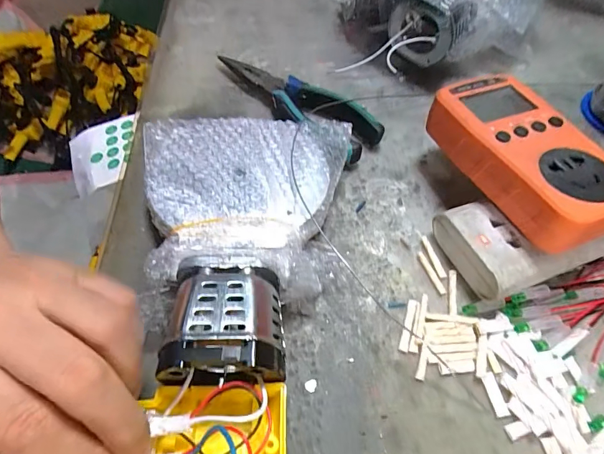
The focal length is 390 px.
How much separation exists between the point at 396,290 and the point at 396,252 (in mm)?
28

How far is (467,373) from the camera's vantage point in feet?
0.707

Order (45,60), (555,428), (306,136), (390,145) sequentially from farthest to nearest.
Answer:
(45,60), (390,145), (306,136), (555,428)

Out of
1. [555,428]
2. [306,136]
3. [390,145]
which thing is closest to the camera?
[555,428]

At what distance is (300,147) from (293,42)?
0.561ft

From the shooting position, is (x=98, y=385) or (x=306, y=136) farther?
(x=306, y=136)

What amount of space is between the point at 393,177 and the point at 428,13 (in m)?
0.161

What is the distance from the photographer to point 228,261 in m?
0.197

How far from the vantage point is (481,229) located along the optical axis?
0.778 ft

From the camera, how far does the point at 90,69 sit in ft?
4.069

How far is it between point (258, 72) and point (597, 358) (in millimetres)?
310

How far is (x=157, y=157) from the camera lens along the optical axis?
256mm

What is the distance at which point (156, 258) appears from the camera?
0.206m

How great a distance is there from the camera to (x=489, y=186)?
24.3cm

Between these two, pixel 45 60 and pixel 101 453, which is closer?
pixel 101 453

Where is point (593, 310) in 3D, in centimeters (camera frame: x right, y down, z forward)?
(17.9, 5.2, 24.0)

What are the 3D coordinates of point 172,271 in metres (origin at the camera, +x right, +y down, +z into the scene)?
(-0.068, 0.023, 0.203)

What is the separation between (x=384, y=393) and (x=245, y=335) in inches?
3.51

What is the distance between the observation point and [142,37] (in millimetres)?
1204

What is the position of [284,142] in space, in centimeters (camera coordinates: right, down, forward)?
(-1.3, -6.0, 27.6)

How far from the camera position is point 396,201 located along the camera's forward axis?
282 millimetres

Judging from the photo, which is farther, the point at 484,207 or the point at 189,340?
the point at 484,207

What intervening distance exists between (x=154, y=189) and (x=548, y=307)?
0.828 ft
